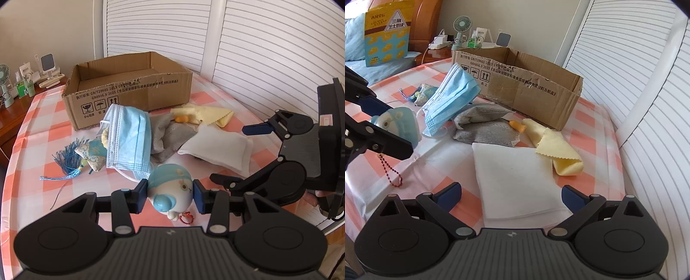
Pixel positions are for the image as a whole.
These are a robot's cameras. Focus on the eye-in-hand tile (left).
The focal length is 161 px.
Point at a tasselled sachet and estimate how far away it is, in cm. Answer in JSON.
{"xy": [90, 155], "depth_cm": 20.0}
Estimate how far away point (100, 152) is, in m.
0.207
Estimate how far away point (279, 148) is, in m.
0.271
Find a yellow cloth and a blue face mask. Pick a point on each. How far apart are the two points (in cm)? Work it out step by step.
Yellow cloth: pixel (207, 115), depth: about 28.3 cm
Blue face mask: pixel (129, 142), depth: about 20.8 cm
Difference across the image: about 13.0 cm
Depth difference = 28.3 - 20.8 = 7.5 cm
Straight-line distance = sqrt(difference across the image^2 + depth difference^2) = sqrt(13.0^2 + 7.5^2) = 15.0 cm
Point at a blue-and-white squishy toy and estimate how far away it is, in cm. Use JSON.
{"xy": [170, 189], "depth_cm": 12.5}
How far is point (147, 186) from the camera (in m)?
0.135
